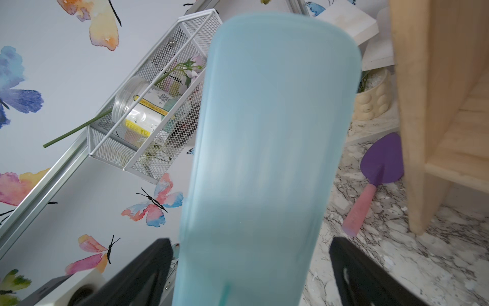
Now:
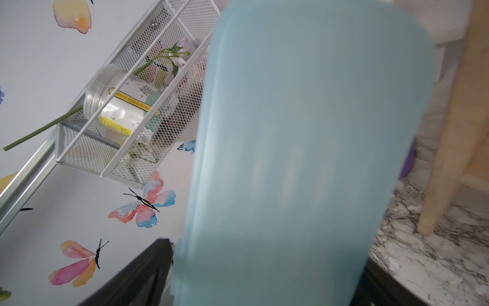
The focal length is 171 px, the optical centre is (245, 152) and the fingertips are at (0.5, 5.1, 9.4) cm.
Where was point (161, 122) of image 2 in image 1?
[176, 125]
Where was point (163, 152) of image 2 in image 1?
[175, 152]
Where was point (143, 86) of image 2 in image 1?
[161, 94]
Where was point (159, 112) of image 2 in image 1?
[174, 116]
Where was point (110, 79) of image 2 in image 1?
[135, 88]
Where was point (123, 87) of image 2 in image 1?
[146, 95]
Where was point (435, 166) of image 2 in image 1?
[404, 159]
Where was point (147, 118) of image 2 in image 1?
[164, 121]
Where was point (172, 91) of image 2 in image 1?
[186, 99]
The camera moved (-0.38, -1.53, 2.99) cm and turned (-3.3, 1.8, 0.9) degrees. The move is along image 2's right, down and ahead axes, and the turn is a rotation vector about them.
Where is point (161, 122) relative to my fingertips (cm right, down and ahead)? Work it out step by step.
In image 1: (176, 125)
Lens distortion: small
Corrected for the turn = (176, 125) rotated by (3.3, -1.8, -0.9) degrees = (168, 116)
Shift in x = 168 - 161 = 7 px, too small to triangulate
Estimated depth ≈ 24.8 cm
Right of the camera ≈ -12.2 cm
Down from the camera ≈ -4.1 cm
Offset = (right, down, depth) - fingertips = (-12.2, -4.1, 24.8) - (0.5, 5.1, 9.4) = (-12.7, -9.2, 15.4) cm
Between the fingers? no
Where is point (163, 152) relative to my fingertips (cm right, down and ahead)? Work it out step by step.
In image 1: (175, 152)
Lens distortion: small
Corrected for the turn = (175, 152) rotated by (3.3, -1.8, -0.9) degrees = (168, 143)
Shift in y = 143 - 152 = -9 px, too small to triangulate
Estimated depth ≈ 27.3 cm
Right of the camera = (x - centre x) × depth / focal length = (163 - 245) × 27.3 / 171 = -13.1 cm
Down from the camera = (y - centre y) × depth / focal length = (152 - 152) × 27.3 / 171 = 0.0 cm
Offset = (right, down, depth) - fingertips = (-13.1, 0.0, 27.3) - (0.5, 5.1, 9.4) = (-13.6, -5.1, 17.9) cm
Between the fingers? no
